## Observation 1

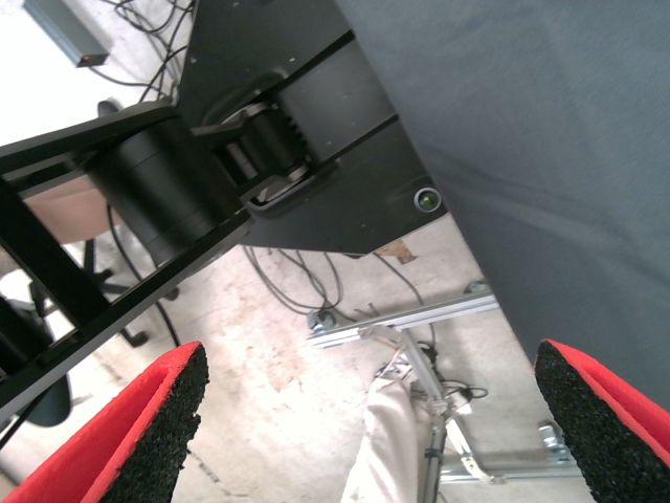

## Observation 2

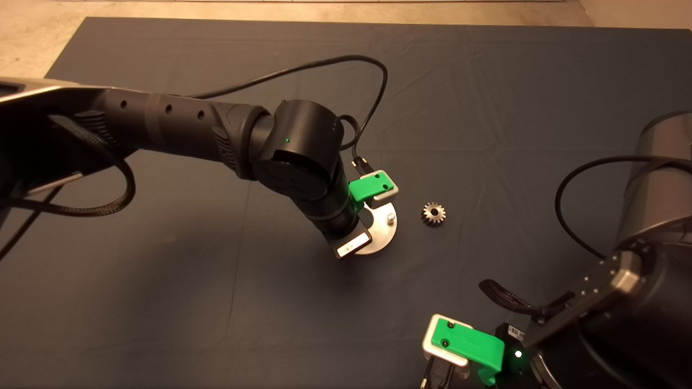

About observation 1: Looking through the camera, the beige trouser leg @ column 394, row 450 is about 117 centimeters away.
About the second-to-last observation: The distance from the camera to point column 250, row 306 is 161 centimeters.
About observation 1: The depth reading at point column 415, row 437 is 122 centimeters.
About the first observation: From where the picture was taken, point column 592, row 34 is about 15 centimeters away.
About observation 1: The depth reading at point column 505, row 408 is 142 centimeters.
